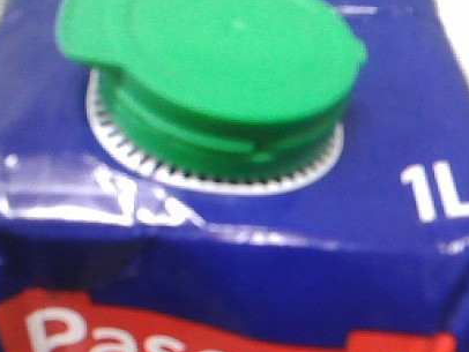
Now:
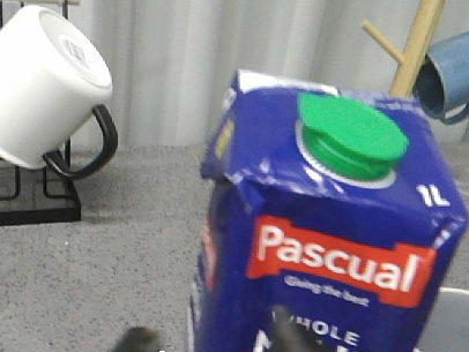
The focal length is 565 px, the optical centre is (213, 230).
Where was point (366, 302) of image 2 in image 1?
moved
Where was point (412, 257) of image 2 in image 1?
moved
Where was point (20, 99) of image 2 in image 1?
out of view
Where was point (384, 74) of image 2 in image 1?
out of view
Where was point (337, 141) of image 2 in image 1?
moved
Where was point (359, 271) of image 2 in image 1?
moved
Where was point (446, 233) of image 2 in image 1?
moved
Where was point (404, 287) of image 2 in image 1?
moved
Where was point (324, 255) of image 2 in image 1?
moved
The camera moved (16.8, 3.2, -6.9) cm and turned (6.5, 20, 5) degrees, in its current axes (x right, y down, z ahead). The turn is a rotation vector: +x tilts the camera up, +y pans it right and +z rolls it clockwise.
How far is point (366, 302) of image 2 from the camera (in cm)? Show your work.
Same point in image 1: it moved, so can't triangulate
Estimated depth ≈ 17.6 cm
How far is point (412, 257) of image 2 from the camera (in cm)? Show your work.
Same point in image 1: it moved, so can't triangulate
Estimated depth ≈ 16.8 cm
